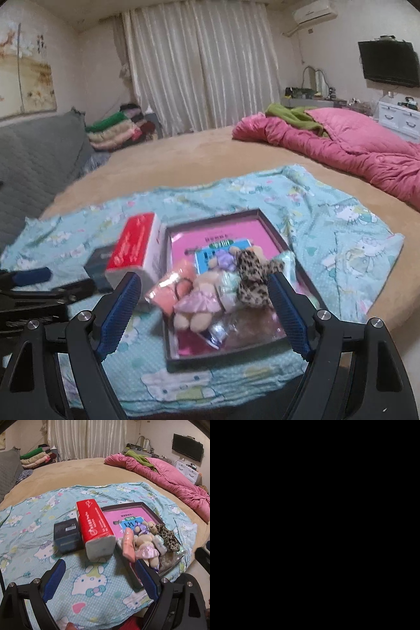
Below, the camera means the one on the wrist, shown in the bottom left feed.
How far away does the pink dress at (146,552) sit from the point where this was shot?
About 9 inches.
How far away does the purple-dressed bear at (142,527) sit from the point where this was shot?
About 12 inches.
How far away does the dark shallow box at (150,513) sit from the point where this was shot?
About 16 inches.
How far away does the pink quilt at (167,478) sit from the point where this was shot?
About 28 inches.
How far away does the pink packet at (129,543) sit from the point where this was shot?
About 9 inches.
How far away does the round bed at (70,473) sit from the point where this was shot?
About 31 inches.
